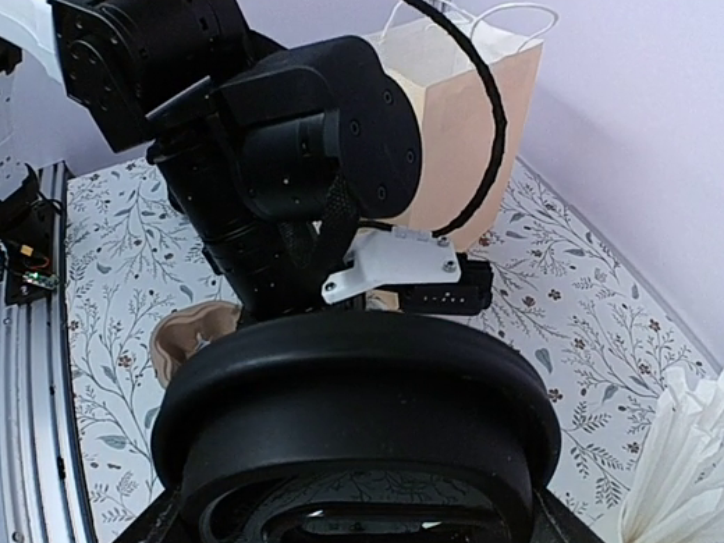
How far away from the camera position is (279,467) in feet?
0.213

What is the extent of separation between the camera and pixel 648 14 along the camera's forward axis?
1.494 feet

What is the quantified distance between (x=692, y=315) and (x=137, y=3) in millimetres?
678

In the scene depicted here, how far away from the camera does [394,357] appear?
0.069m

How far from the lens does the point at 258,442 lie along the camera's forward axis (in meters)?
0.068

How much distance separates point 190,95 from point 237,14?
0.050 metres

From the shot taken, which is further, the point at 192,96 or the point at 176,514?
the point at 192,96

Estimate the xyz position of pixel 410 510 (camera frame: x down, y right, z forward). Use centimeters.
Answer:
(4.3, 0.9, 7.9)

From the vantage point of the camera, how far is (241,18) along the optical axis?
19.7cm

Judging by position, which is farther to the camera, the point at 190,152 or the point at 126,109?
the point at 190,152

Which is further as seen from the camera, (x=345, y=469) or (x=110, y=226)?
(x=110, y=226)

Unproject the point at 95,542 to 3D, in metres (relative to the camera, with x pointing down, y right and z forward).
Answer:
(0.245, -0.238, 0.333)

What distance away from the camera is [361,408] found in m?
0.068

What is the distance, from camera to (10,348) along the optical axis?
1.489 feet

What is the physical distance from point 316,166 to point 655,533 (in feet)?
1.047

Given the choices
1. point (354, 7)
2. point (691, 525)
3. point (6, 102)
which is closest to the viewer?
point (691, 525)

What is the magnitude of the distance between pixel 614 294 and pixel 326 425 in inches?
23.57

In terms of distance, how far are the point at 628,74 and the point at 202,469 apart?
25.75 inches

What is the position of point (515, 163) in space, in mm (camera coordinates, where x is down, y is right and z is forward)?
(-177, 254, 743)

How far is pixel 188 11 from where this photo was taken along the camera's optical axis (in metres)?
0.174

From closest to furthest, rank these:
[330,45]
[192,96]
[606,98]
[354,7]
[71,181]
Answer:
1. [330,45]
2. [192,96]
3. [606,98]
4. [71,181]
5. [354,7]

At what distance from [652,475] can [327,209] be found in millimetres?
255

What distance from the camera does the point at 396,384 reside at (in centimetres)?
7.1
